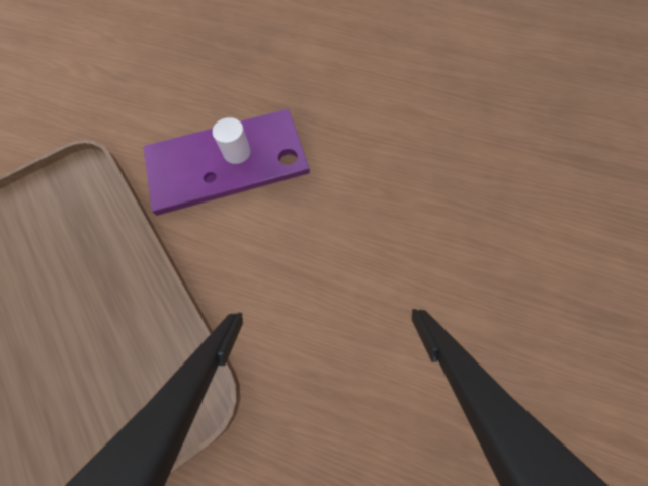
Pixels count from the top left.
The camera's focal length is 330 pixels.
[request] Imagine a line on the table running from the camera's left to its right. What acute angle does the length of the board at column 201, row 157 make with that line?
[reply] 17°
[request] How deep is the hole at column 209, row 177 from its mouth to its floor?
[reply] 0.005 m
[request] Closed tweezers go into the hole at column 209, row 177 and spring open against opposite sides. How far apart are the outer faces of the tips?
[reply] 0.011 m
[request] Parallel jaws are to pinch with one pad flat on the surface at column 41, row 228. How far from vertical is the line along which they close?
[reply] 0°
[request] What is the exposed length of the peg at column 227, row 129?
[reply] 0.028 m
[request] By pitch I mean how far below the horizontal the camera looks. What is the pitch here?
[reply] 69°
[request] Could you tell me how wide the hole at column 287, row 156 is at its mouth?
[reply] 0.017 m
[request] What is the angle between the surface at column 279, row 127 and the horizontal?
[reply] 0°
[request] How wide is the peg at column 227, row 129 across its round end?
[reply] 0.023 m
